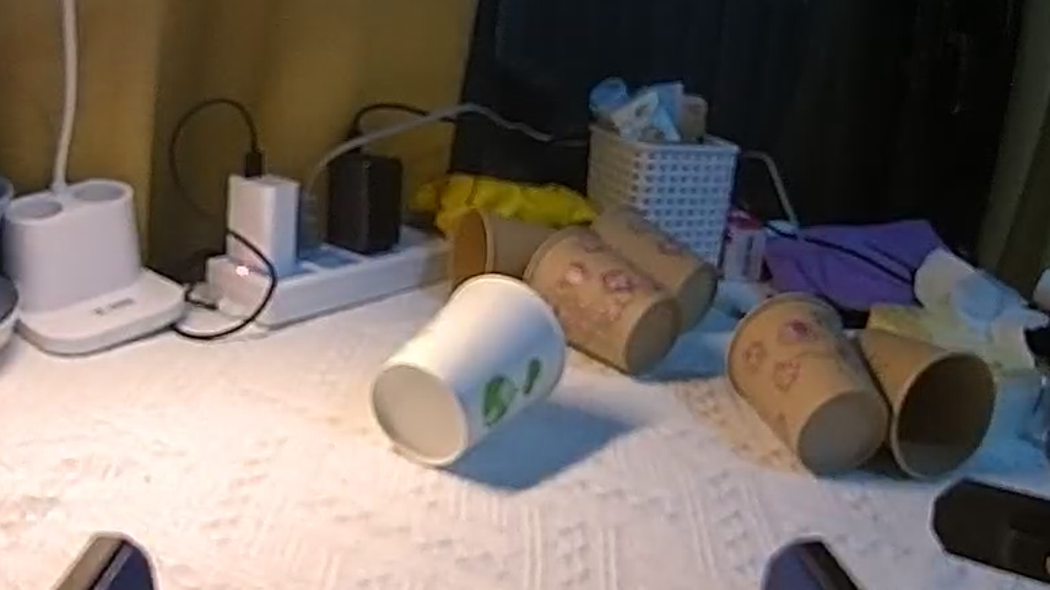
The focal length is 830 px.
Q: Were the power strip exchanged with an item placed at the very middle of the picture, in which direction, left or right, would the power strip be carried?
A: right
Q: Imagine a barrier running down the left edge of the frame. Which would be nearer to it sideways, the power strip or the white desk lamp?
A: the white desk lamp
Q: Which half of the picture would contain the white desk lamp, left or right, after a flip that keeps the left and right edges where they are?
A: left
